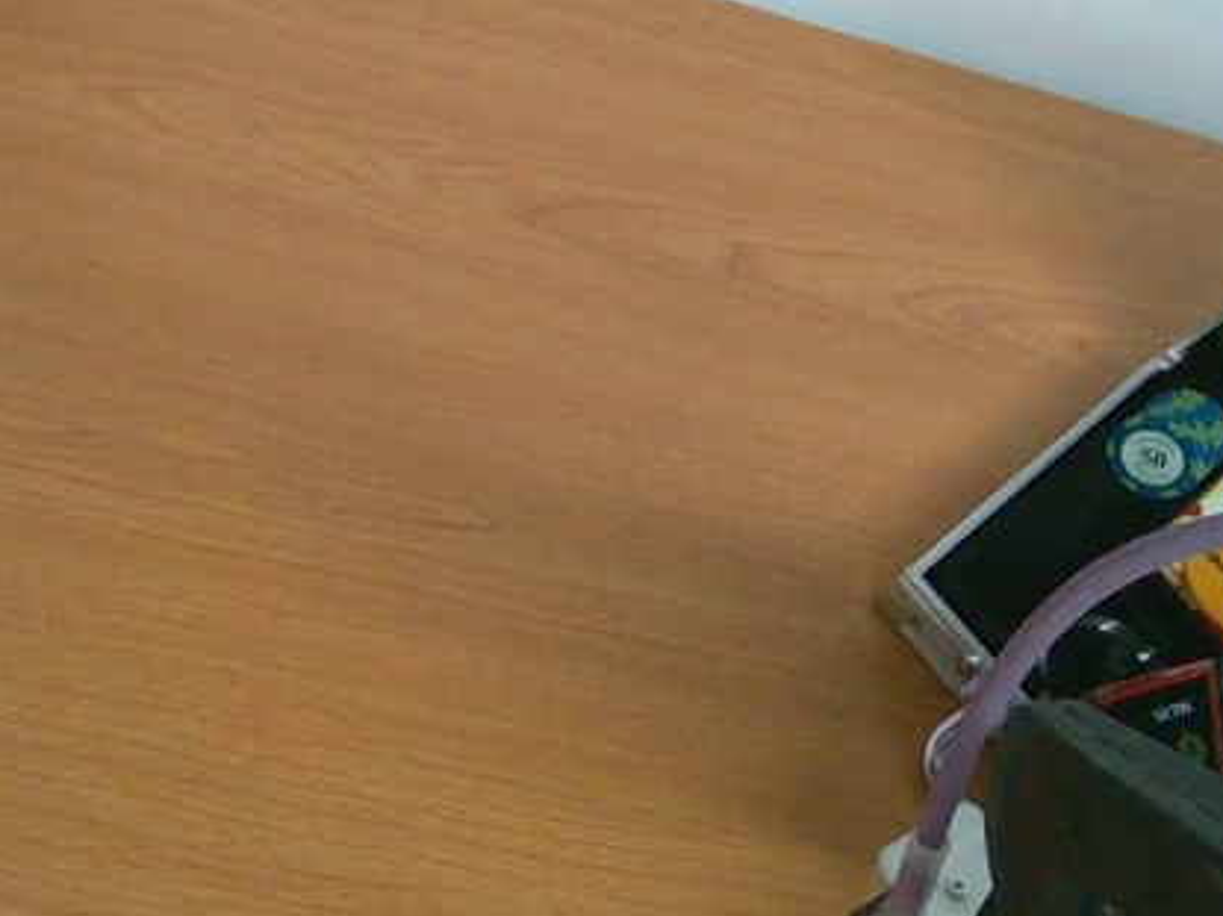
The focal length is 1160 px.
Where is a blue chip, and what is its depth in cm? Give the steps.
Position in the image: (1168, 446)
Endpoints: (1123, 485), (1219, 406)
Span in the image = √((1219 - 1123)² + (485 - 406)²) = 124 px
True span ≈ 5.7 cm
Depth = focal length × true span / span in the image = 1160 × 5.7 / 124 = 53.3 cm
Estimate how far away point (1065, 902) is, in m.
0.084
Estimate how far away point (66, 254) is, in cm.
49.9
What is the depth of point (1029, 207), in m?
0.638
